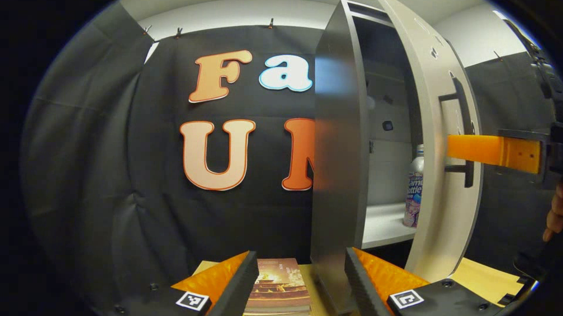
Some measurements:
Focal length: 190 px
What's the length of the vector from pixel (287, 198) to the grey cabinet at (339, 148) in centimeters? 40.9
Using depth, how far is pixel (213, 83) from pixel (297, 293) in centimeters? 90.9
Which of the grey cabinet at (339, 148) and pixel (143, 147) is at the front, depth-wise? grey cabinet at (339, 148)
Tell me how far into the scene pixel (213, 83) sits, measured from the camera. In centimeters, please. 73.9
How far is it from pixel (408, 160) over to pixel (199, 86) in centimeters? 91.9
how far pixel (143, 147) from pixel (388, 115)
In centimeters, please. 101.4
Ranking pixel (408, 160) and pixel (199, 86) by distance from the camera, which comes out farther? pixel (199, 86)
